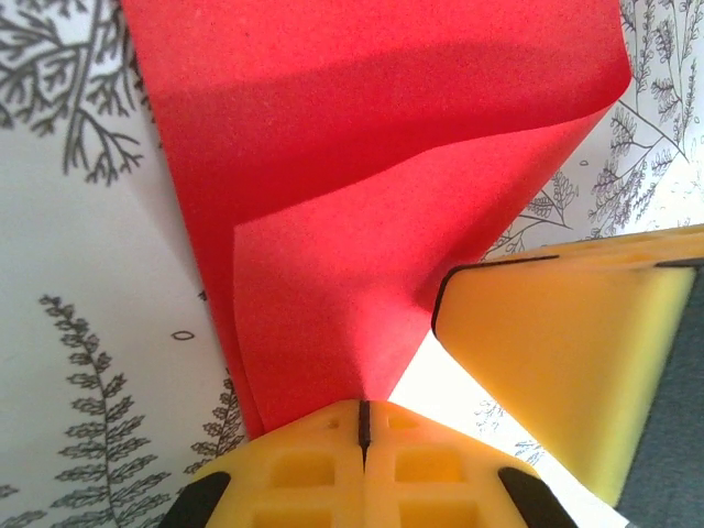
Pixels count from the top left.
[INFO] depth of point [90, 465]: 2.5 in
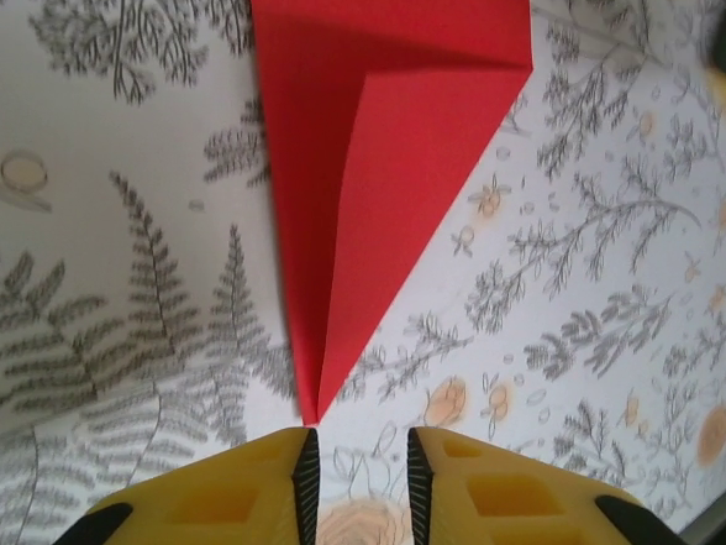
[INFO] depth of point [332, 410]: 5.6 in
